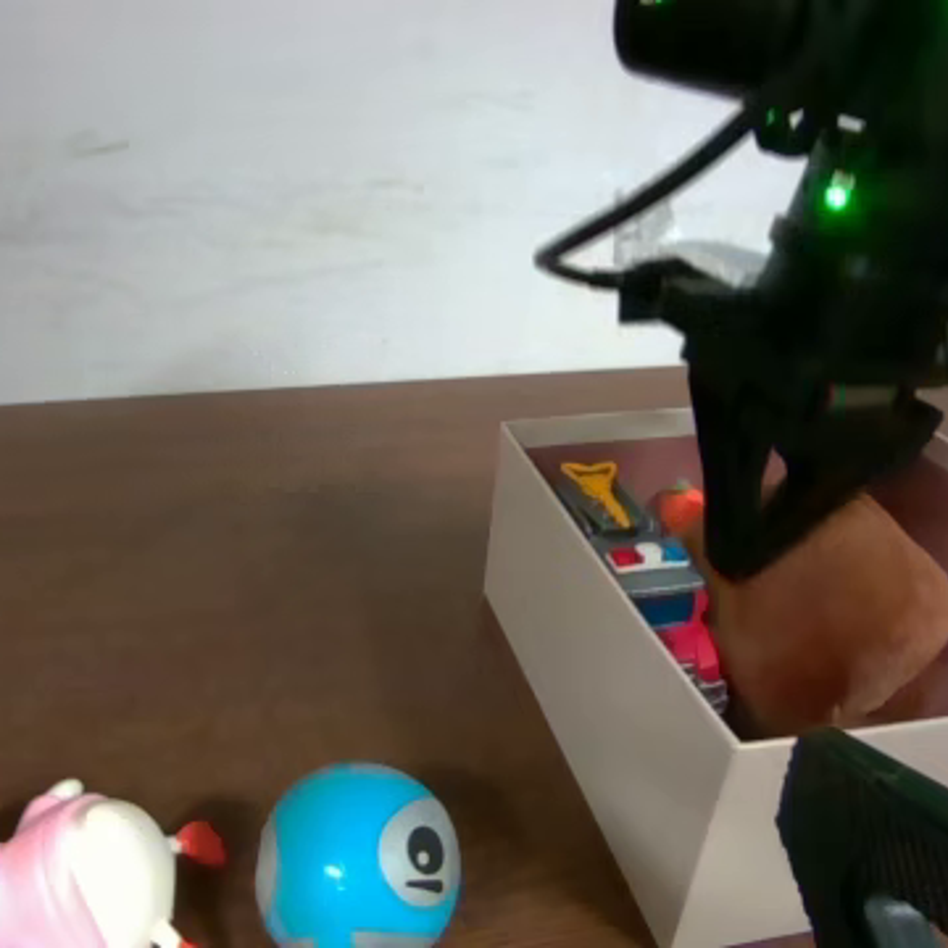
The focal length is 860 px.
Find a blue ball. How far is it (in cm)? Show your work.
Position in the image: (356, 878)
Edges: (259, 855), (459, 855)
Size in pixels = 459 − 259 = 200 px
Real size ≈ 5.5 cm
Distance from the camera = focal length × real size ÷ size in pixels = 860 × 5.5 ÷ 200 = 23.6 cm
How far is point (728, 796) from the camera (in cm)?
21.9
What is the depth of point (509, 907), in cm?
27.2
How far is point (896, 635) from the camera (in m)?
0.317
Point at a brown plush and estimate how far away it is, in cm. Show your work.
Position in the image: (836, 622)
Edges: (712, 627), (919, 547)
Size in pixels = √((919 − 712)² + (627 − 547)²) = 222 px
Real size ≈ 8.3 cm
Distance from the camera = focal length × real size ÷ size in pixels = 860 × 8.3 ÷ 222 = 32.2 cm
